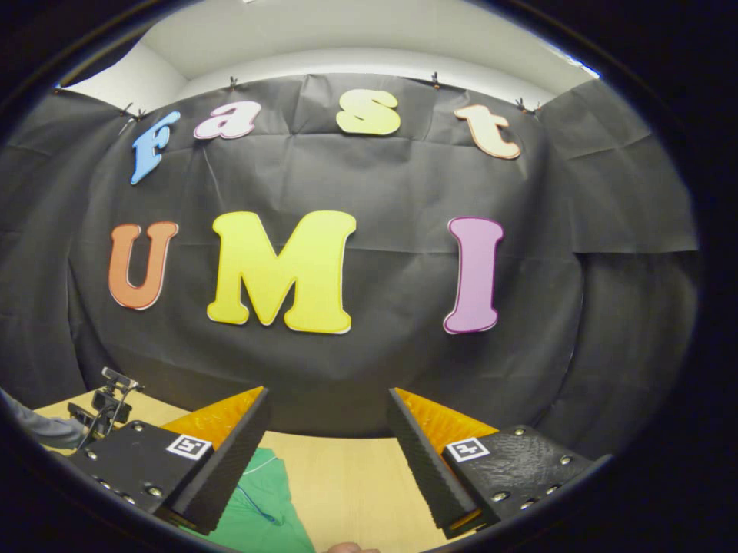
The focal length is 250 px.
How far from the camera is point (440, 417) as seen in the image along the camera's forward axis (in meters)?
0.104

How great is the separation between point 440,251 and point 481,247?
4.30 inches

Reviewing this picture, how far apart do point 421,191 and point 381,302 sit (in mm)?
324

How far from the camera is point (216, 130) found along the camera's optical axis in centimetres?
55.9

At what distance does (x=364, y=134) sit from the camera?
0.601m

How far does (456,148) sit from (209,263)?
76.6cm

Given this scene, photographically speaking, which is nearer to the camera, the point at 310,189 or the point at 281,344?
the point at 281,344

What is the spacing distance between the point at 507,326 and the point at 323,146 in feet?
2.375

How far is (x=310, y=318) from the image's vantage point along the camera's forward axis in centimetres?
51.7

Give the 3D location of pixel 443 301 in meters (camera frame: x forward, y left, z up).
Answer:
(0.533, -0.168, -0.062)

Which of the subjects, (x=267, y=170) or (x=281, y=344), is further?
(x=267, y=170)

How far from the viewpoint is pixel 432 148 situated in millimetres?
601

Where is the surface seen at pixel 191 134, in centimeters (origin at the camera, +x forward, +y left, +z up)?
(54.7, 58.1, 57.6)

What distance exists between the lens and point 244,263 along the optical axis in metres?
0.524

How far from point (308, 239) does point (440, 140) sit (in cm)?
51.0

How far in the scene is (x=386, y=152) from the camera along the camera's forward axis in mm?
594

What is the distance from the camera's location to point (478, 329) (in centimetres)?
53.3

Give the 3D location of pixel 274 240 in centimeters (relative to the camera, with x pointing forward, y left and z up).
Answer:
(54.0, 21.8, 9.7)

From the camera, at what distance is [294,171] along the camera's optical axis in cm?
56.9

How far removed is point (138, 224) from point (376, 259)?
0.733m
